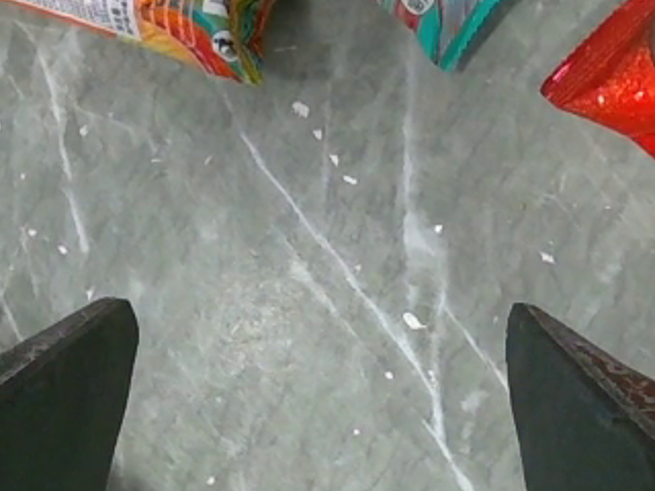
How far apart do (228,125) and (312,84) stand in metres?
0.035

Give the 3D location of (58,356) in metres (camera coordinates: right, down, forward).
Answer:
(-0.038, 0.016, 0.115)

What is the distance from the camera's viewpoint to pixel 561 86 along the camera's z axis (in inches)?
9.25

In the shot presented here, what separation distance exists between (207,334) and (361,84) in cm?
10.5

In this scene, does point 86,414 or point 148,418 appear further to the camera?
point 148,418

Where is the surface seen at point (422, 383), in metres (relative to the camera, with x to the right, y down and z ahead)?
(0.032, 0.046, 0.266)

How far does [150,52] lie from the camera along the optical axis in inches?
11.77

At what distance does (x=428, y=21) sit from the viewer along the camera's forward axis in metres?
0.240

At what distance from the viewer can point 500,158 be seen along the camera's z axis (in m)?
0.257

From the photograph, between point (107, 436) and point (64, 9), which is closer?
point (107, 436)

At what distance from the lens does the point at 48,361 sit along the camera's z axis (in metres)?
0.112

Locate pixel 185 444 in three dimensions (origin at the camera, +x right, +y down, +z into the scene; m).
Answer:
(-0.052, 0.073, 0.296)

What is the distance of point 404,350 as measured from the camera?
0.880 ft

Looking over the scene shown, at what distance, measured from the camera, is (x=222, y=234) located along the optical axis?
0.290 m

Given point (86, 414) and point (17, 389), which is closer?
point (17, 389)

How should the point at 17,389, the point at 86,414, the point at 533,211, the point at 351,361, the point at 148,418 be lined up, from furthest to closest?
the point at 148,418 > the point at 351,361 > the point at 533,211 > the point at 86,414 > the point at 17,389

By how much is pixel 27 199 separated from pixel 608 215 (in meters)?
0.218

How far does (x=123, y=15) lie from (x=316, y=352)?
12.9cm

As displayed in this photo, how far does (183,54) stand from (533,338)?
0.174 metres

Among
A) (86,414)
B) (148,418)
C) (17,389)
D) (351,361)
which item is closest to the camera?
(17,389)

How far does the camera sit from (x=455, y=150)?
0.261m

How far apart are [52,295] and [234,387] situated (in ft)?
0.276

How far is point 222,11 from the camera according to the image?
252mm
